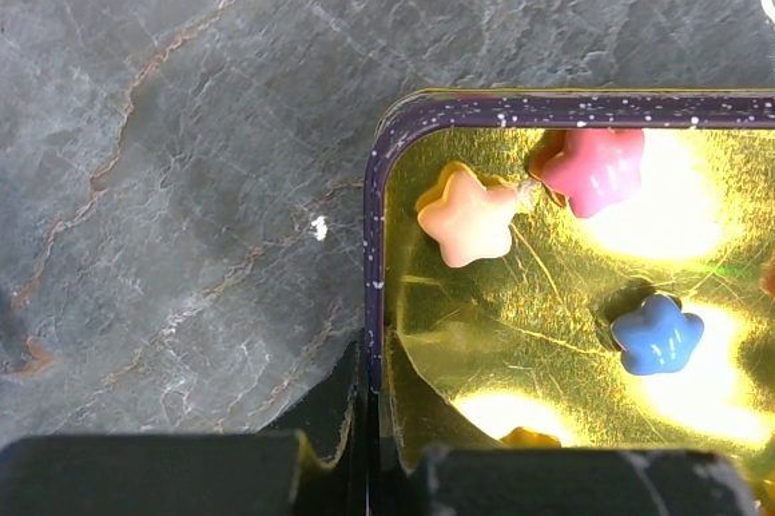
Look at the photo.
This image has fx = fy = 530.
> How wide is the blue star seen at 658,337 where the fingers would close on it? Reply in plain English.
I'd put it at 2.3 cm.
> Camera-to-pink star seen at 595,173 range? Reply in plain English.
Somewhere near 12.3 cm.
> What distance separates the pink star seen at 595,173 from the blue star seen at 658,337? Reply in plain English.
It's about 5.2 cm.
